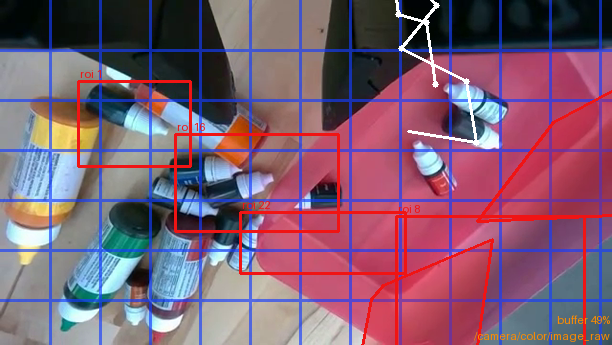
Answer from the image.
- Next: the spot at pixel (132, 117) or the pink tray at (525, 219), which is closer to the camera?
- the spot at pixel (132, 117)
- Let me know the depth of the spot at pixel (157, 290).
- 221 mm
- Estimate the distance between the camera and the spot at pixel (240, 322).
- 280 mm
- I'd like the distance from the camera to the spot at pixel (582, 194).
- 248 mm
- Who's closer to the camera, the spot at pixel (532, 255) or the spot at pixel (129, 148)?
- the spot at pixel (129, 148)
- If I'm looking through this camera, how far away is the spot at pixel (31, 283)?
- 241 mm
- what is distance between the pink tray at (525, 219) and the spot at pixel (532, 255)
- 35 mm
